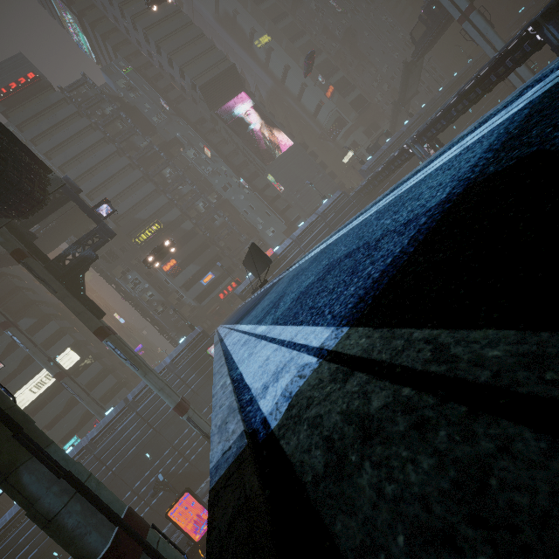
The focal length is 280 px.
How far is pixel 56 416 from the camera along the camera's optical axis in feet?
137

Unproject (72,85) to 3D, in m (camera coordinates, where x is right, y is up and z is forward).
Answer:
(-35.91, 33.79, 48.59)

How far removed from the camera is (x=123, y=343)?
79.5ft

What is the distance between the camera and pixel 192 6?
251ft

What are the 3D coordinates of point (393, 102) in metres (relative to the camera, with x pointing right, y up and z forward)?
(22.79, 35.36, 55.88)

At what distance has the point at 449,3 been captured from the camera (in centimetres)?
3944

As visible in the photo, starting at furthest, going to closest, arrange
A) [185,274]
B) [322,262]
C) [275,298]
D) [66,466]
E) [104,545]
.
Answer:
[185,274] > [66,466] > [104,545] > [275,298] > [322,262]

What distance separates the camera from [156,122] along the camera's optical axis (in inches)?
2071

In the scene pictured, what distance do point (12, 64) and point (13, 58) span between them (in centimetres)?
99

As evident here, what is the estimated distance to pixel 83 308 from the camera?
76.1 feet

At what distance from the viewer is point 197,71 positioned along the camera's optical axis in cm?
5112

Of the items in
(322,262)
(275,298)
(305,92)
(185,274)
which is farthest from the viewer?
(305,92)

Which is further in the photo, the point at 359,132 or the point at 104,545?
the point at 359,132

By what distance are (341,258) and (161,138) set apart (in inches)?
2353

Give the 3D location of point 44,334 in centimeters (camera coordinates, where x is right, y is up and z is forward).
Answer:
(-3569, -831, 4253)

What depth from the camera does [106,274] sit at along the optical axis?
46562mm

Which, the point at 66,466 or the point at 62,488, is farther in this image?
the point at 66,466

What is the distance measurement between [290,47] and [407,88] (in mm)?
33156

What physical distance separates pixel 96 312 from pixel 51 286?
379 cm

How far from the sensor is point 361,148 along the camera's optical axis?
71.0 m

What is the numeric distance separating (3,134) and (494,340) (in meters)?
25.4

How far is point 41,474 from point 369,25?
97574mm

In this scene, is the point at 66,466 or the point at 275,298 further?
the point at 66,466
